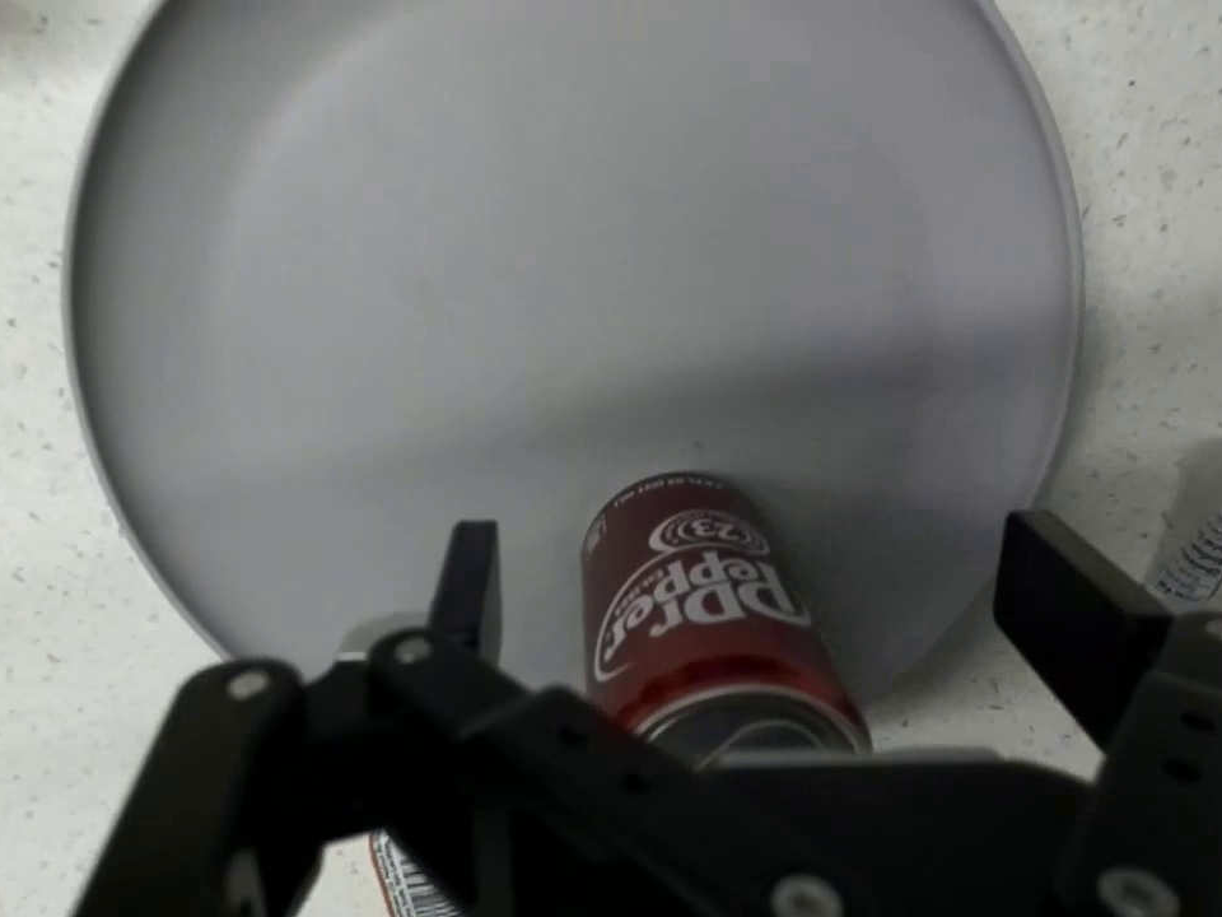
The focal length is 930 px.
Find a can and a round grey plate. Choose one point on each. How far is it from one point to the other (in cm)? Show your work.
Can: at (710, 676), depth ≈ 17.4 cm
Round grey plate: at (523, 250), depth ≈ 24.8 cm
Offset in the image plane ≈ 10.3 cm
Depth offset = 24.8 − 17.4 = 7.4 cm
Straight-line distance = √(offset in the image plane² + depth offset²) = √(10.3² + 7.4²) = 12.7 cm
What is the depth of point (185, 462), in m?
0.263
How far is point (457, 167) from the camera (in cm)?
24.2
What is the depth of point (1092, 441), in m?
0.268
